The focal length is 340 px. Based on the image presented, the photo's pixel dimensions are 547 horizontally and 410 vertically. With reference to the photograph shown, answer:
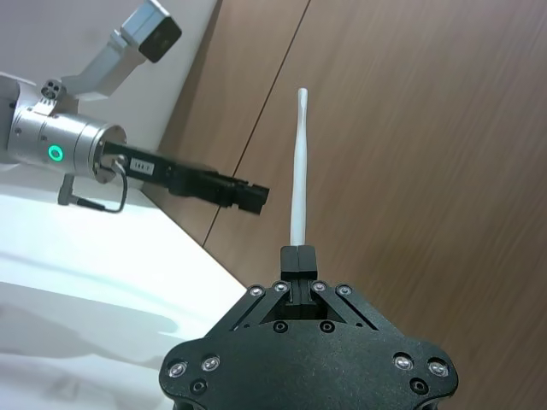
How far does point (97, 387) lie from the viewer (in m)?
0.326

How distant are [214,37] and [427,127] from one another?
0.878 m

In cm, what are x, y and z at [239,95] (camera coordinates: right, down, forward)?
(-10.0, -30.9, 94.6)

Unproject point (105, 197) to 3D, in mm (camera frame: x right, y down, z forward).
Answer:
(-506, -21, 996)

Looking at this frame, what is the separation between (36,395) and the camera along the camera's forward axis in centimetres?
29.2

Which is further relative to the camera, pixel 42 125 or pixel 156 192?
pixel 156 192

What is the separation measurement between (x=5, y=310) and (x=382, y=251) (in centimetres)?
49.0

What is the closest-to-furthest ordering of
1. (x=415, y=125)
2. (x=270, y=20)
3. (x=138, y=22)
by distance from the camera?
(x=138, y=22), (x=415, y=125), (x=270, y=20)

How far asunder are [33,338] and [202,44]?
3.605ft

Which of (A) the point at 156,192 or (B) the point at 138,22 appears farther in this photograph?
(A) the point at 156,192

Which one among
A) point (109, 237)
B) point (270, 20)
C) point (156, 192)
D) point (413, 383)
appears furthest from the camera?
point (156, 192)

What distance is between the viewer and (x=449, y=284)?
445 millimetres

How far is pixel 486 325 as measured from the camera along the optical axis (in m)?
0.408

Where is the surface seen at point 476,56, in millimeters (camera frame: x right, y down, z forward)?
(298, -220, 493)

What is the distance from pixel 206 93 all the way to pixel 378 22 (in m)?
0.611

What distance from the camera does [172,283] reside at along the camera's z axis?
617 mm

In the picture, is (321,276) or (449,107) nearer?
(449,107)

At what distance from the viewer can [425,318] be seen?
454 mm

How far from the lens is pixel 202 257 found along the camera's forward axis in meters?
0.829

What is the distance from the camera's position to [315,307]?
15.1cm

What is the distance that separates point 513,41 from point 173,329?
0.625m

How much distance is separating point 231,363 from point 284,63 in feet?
2.661

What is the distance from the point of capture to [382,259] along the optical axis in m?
0.510
